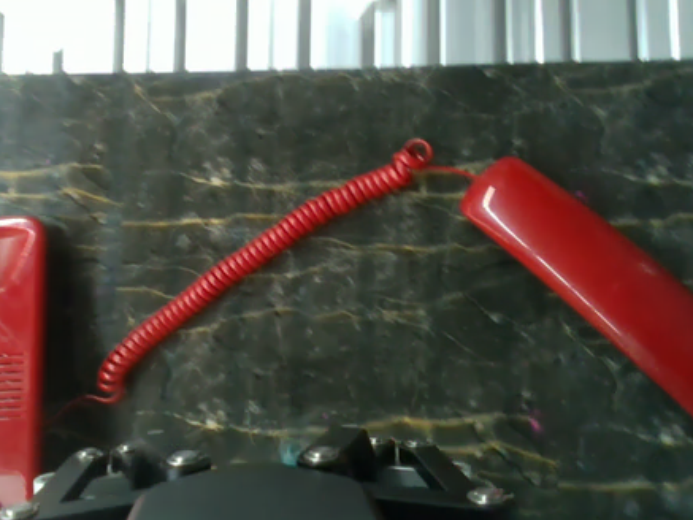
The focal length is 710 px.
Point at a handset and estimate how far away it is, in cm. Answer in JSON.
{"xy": [608, 279], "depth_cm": 38.3}
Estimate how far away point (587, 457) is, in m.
0.409
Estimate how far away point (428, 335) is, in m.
0.425
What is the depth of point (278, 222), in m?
0.432
